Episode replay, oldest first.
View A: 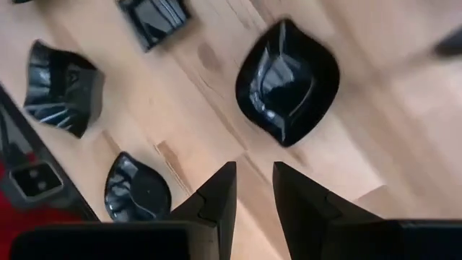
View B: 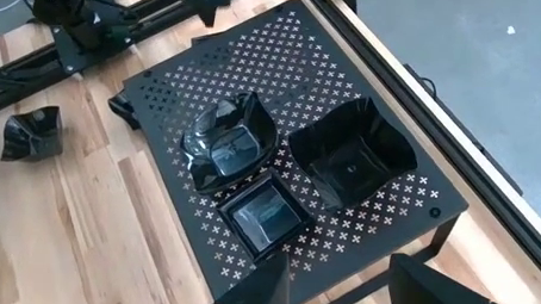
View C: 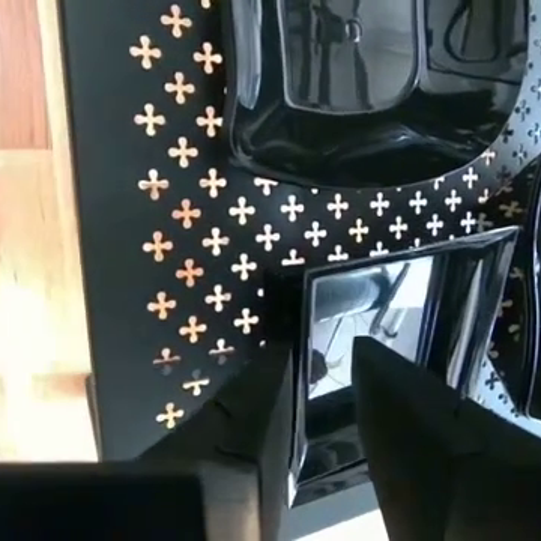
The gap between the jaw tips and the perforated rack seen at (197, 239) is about 2 inches.
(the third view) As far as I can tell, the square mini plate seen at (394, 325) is 6 inches from the camera.
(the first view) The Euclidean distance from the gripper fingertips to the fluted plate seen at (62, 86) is 10 inches.
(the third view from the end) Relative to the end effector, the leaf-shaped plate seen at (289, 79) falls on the right.
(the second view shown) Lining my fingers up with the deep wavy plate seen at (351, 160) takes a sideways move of 1 inch to the right.
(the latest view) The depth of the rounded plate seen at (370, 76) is 5 inches.
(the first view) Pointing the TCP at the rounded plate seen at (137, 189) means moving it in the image down.
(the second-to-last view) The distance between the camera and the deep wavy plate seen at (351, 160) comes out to 14 inches.
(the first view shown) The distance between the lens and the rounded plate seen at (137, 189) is 10 inches.
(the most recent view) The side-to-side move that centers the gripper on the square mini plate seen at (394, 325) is 1 inch to the right.
